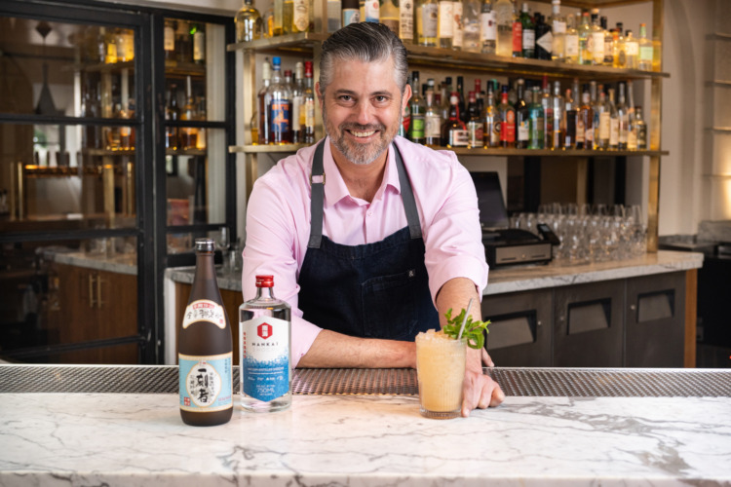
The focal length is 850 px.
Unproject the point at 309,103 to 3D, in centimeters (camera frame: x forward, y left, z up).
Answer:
(346, 23, 57)

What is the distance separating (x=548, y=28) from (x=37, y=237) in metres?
2.53

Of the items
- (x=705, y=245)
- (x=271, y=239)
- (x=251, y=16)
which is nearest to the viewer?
(x=271, y=239)

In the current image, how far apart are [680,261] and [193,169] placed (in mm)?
2461

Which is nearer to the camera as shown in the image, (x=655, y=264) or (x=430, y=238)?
(x=430, y=238)

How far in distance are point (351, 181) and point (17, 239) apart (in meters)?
1.73

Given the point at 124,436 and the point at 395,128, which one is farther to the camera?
the point at 395,128

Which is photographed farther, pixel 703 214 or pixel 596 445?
pixel 703 214

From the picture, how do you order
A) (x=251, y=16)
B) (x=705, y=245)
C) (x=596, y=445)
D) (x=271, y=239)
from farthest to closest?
(x=705, y=245) > (x=251, y=16) > (x=271, y=239) > (x=596, y=445)

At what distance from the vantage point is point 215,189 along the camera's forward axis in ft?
13.0

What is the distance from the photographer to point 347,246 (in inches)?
89.6

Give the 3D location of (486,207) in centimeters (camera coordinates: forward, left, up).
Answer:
(417, -60, 17)

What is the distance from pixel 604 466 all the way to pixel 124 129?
2.89m

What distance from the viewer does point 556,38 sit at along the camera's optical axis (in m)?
4.20

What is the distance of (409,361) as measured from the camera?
185cm

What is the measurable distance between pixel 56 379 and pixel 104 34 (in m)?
2.22

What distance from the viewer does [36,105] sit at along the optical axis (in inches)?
133

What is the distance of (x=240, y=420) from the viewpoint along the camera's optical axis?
1.39 m

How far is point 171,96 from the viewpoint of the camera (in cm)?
373

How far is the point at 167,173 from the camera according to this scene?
3725mm

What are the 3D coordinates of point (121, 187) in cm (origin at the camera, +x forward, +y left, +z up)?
(362, 104, 24)

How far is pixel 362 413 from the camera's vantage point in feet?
4.66

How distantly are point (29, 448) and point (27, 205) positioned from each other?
2.34 metres
